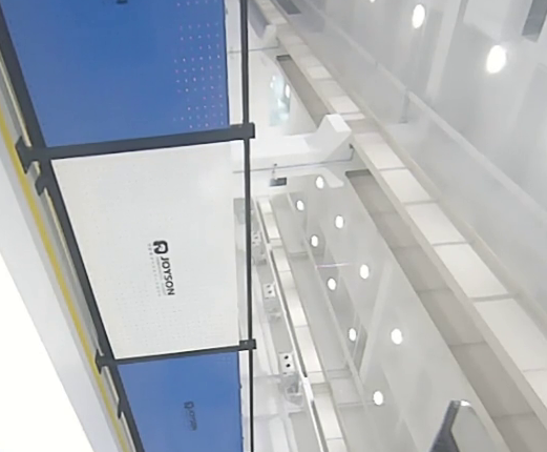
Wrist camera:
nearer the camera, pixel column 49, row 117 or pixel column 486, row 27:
pixel column 49, row 117
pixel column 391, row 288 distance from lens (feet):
20.1
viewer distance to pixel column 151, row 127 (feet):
7.7
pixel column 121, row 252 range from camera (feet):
7.9
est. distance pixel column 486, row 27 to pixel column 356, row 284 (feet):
9.8
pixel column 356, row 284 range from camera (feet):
22.4
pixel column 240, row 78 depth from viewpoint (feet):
7.7
